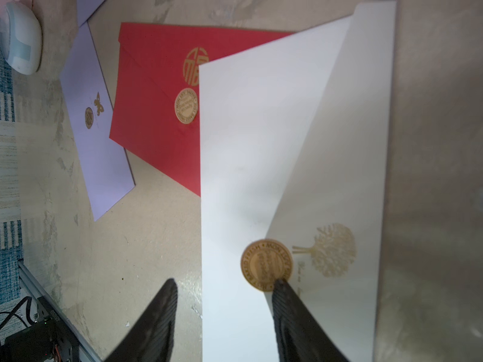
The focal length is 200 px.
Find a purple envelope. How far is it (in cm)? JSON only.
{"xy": [96, 141], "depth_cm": 25.6}
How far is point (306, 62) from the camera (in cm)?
11.0
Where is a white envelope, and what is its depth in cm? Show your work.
Pixel: (252, 157)
Edge pixels: (200, 181), (385, 181)
Span in the image = 385 - 200 = 185 px
Physical span ≈ 11.1 cm
Depth = focal length × physical span / span in the image = 200 × 11.1 / 185 = 12.0 cm
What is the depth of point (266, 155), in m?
0.125
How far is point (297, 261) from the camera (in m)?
0.117
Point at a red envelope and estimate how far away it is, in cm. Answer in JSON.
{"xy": [151, 93], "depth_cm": 18.7}
